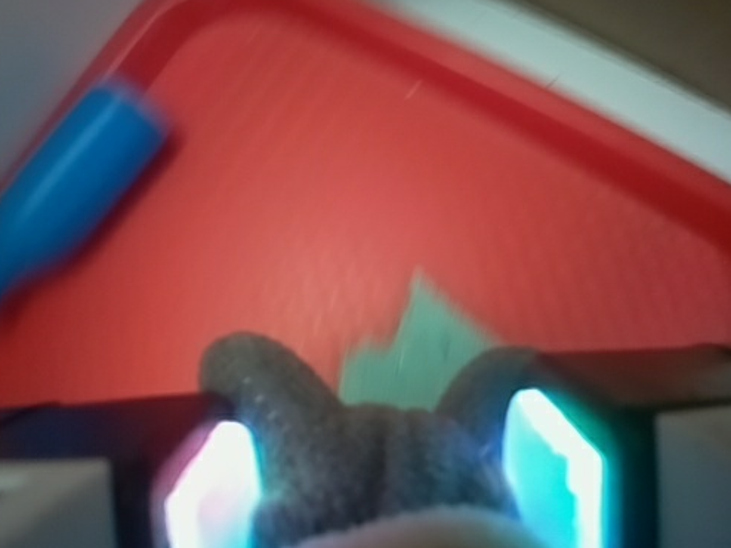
**Question:** Is it more than 18 in from the camera to point (616, 254)? (Y/N)
**Answer:** N

**Question:** Depth to point (188, 363), please. (in inches)
**Answer:** 7.4

**Question:** Point (449, 267) closer than 3 in to the lens? (Y/N)
**Answer:** N

**Question:** What's the distance from my viewpoint to point (33, 206)? (in inches)
**Answer:** 6.8

